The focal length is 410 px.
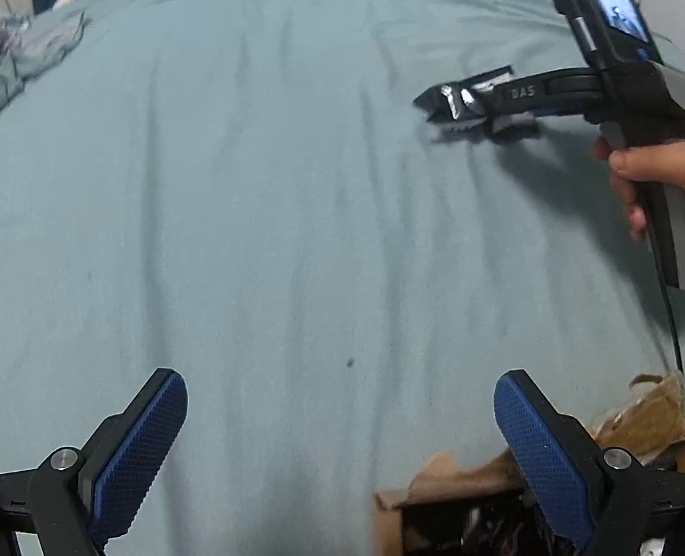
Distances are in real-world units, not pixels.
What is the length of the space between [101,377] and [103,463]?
177 mm

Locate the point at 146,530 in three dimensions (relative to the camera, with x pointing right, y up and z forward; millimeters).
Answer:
(-106, -139, 172)

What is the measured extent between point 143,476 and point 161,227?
8.66 inches

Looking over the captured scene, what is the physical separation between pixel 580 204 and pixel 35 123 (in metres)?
0.573

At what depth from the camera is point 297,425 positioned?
0.672 feet

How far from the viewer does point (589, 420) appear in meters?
0.197

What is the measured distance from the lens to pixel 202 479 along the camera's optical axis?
18.9 centimetres

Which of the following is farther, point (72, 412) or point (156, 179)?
point (156, 179)

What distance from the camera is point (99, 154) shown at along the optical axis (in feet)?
1.029

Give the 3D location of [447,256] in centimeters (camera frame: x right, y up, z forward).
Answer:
(6.6, 1.3, 25.3)

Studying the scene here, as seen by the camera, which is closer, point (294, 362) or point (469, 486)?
point (469, 486)

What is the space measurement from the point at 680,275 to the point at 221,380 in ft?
0.894

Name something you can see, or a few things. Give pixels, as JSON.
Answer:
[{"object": "box", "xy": [544, 533]}]

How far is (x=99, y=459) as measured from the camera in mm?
69

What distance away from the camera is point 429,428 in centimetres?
20.2

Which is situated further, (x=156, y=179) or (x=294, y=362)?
(x=156, y=179)

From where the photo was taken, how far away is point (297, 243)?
259 millimetres

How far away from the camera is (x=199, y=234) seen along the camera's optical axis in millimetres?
264
